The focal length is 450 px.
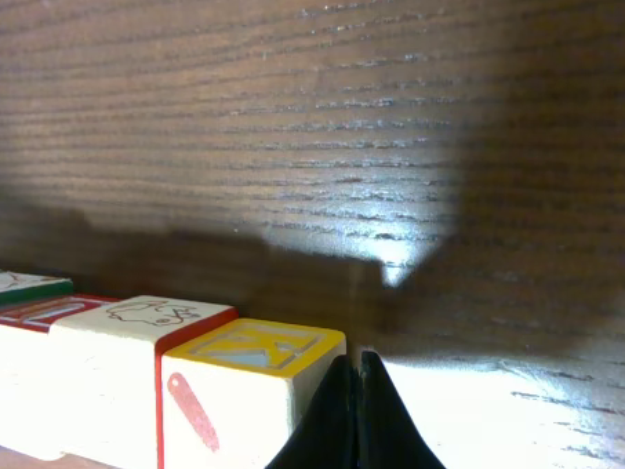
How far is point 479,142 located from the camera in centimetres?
8.0

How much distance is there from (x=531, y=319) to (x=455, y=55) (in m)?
0.05

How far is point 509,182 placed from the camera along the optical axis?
0.08 meters

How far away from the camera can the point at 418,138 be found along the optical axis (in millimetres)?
84

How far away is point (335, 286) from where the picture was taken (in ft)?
0.34

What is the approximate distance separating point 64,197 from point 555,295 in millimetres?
131

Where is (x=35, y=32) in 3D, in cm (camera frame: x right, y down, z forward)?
(-7.2, -5.3, 12.1)

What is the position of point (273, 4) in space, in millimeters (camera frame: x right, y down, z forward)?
(-8, -46, 90)

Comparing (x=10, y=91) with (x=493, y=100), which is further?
(x=10, y=91)

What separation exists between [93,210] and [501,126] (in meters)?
0.11

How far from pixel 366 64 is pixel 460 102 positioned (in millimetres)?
19

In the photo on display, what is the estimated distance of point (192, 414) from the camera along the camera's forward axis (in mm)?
91

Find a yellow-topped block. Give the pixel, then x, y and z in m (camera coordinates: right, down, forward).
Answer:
(239, 388), at (-0.014, 0.029, 0.086)

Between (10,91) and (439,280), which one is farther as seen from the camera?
(10,91)

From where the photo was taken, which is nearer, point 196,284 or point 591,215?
point 591,215

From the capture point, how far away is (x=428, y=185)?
0.09 metres

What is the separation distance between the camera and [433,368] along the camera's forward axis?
9.7cm

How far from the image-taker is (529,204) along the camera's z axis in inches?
3.10
